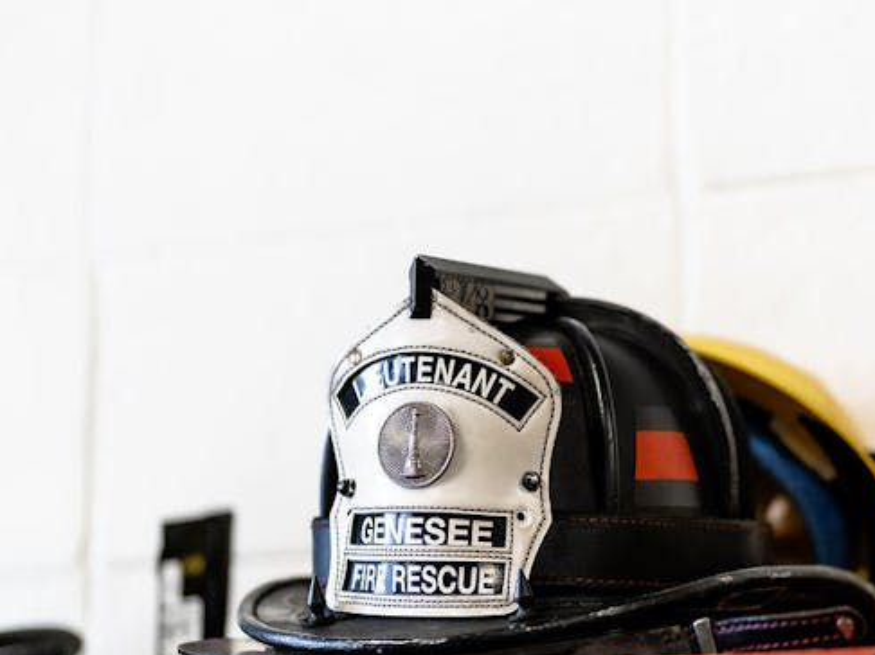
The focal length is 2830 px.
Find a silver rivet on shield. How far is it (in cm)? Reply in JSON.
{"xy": [416, 445], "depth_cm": 135.3}
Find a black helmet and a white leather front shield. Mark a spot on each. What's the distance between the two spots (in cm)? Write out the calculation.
Black helmet: pixel (532, 490), depth ≈ 136.0 cm
White leather front shield: pixel (438, 468), depth ≈ 135.0 cm
Difference in the image plane ≈ 4.6 cm
Depth difference = 136.0 - 135.0 = 1.0 cm
Total distance = √(difference in the image plane² + depth difference²) = √(4.6² + 1.0²) = 4.7 cm
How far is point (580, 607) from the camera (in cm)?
135.2
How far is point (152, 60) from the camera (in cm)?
192.9
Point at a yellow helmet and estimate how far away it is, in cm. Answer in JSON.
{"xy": [830, 477], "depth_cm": 157.9}
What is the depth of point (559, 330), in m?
1.420
